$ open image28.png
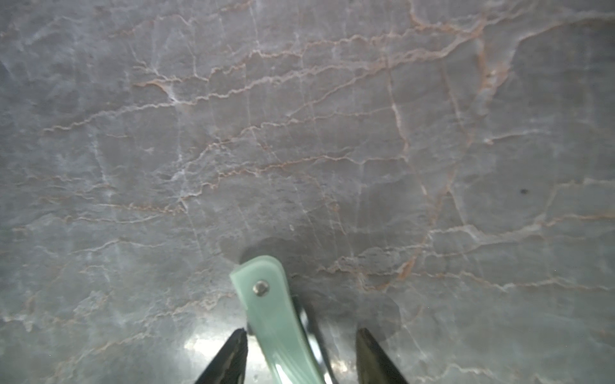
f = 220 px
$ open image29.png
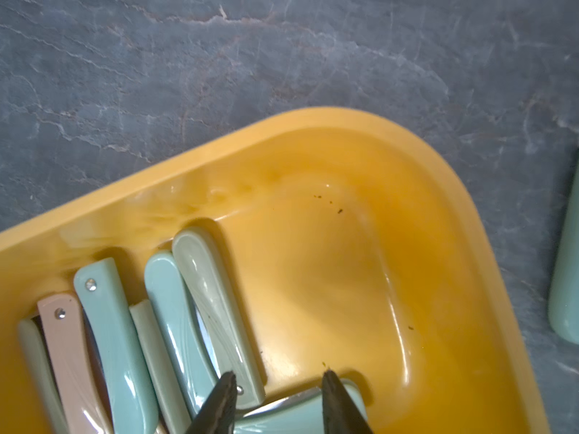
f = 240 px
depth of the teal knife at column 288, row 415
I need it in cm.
13.3 cm

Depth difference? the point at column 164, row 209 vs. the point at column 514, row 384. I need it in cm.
3.8 cm

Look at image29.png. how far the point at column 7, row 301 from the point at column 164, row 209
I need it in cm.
10.7 cm

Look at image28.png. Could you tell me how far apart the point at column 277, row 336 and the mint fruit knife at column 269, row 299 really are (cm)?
1.5 cm

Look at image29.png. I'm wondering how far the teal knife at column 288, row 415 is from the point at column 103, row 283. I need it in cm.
12.1 cm

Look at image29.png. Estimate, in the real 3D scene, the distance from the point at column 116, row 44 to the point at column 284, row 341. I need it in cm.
19.3 cm

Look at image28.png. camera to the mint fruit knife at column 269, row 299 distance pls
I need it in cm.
9.4 cm

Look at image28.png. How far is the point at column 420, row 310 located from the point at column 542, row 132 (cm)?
8.4 cm

